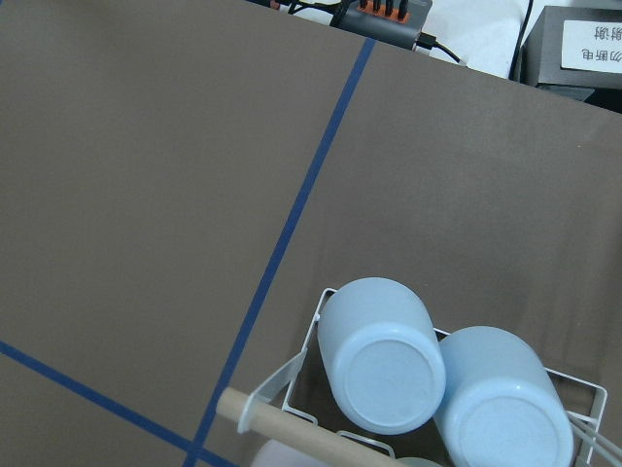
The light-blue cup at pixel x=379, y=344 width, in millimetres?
57 mm.
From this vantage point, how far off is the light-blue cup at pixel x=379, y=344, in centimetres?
22.2 cm.
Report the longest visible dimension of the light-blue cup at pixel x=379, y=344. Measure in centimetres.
9.1 cm.
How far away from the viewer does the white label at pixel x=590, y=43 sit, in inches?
16.5 in.
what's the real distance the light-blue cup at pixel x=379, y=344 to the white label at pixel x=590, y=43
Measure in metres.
0.382 m.
